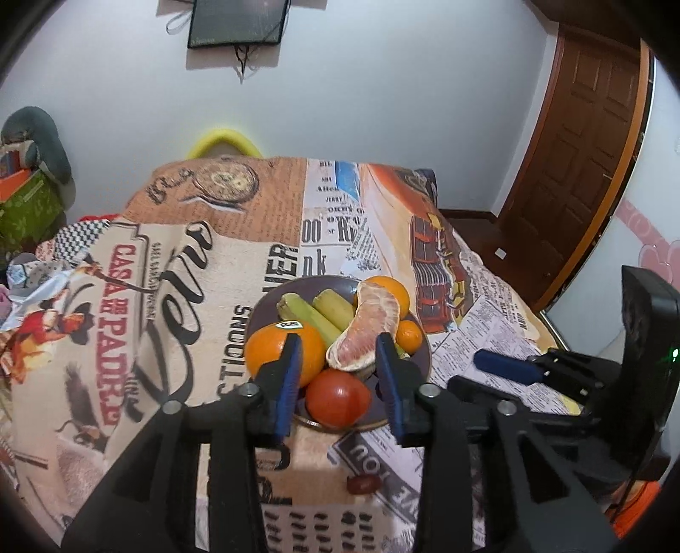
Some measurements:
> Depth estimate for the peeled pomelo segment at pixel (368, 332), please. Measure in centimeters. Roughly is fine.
21 cm or so.
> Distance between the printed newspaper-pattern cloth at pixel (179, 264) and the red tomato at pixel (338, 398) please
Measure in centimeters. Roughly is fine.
I'd say 24 cm.
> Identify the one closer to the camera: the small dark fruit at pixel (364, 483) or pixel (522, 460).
Pixel (522, 460) is closer to the camera.
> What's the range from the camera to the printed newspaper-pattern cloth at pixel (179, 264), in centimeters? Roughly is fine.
I'd estimate 27 cm.
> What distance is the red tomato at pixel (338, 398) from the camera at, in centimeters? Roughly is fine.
Roughly 18 cm from the viewpoint.
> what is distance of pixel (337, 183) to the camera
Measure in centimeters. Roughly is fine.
That's 51 cm.
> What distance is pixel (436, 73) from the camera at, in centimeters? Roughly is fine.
106 cm from the camera.
